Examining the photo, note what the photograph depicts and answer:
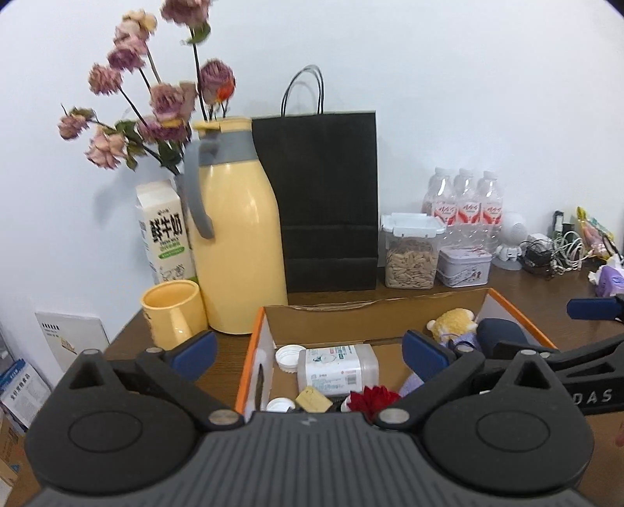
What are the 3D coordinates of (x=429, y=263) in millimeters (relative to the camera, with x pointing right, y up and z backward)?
(222, -5, -509)

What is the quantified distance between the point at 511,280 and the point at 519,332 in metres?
0.34

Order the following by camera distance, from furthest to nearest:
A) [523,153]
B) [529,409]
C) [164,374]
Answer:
[523,153], [164,374], [529,409]

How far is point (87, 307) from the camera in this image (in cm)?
73.4

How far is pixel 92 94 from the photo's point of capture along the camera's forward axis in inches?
19.99

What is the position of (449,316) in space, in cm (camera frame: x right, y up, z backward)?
(18.4, -7.3, -34.9)

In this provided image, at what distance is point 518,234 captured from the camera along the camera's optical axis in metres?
0.56

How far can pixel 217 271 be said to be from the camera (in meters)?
0.39

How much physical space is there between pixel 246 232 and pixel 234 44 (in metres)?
0.45

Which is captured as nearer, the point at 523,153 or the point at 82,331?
the point at 523,153

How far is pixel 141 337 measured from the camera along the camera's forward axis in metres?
0.42

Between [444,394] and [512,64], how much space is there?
808mm

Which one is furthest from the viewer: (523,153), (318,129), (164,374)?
(523,153)

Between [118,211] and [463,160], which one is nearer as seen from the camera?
[463,160]

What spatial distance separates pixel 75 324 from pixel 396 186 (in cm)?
109.1

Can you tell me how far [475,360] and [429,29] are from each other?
0.70 m

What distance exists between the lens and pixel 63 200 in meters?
0.61

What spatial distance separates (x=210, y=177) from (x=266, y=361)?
0.24 meters

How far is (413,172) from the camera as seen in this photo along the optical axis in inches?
23.07

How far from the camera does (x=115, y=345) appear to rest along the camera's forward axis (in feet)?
1.28

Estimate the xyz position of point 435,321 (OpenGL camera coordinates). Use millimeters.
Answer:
(172, -82, -366)

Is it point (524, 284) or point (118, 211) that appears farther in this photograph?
point (118, 211)

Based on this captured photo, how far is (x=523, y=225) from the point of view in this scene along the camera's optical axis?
0.55 m
